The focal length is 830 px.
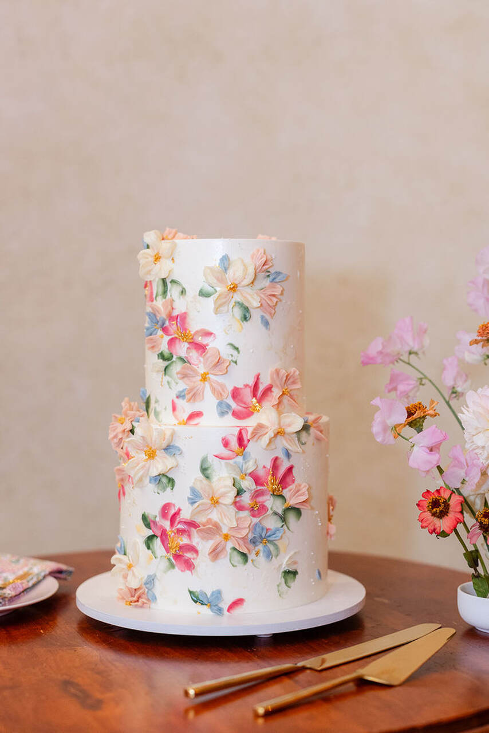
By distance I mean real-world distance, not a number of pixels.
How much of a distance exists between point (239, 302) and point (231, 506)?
0.25 m

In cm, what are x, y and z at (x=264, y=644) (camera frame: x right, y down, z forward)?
(2, 32, 96)

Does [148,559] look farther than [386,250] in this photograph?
No

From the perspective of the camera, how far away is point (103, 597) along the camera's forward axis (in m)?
1.07

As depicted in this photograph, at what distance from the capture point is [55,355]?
2.01 metres

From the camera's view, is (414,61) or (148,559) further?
(414,61)

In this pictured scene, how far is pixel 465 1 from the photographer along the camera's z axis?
6.01ft

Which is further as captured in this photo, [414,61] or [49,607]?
[414,61]

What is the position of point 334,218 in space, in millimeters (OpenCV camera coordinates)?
(209, -346, 1946)

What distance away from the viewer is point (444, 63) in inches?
72.7

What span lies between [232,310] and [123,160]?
1078 mm

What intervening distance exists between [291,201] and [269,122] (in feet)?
0.64

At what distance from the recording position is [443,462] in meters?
1.83

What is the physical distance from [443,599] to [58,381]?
3.82ft

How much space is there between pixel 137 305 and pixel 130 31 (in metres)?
0.65

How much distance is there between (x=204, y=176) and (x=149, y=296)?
948mm

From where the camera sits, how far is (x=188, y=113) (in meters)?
2.00

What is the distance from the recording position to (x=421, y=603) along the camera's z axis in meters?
1.13

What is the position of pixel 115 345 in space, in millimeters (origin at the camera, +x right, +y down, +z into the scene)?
(-313, -52, 2021)

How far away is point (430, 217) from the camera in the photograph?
188 cm

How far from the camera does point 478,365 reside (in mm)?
1822
